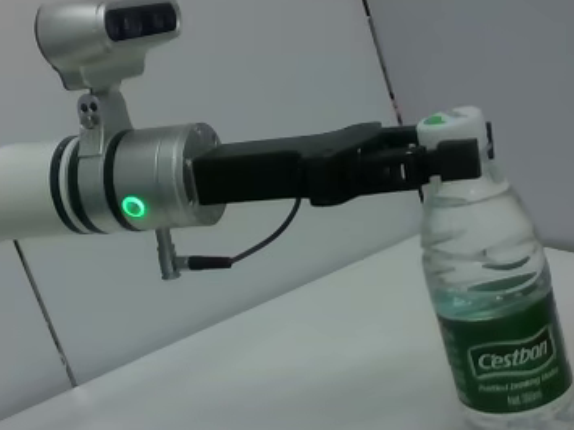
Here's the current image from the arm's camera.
closest between point x=157, y=429 and point x=154, y=76: Point x=157, y=429
point x=259, y=67 camera distance: 37 in
point x=170, y=304 depth estimate: 37 in
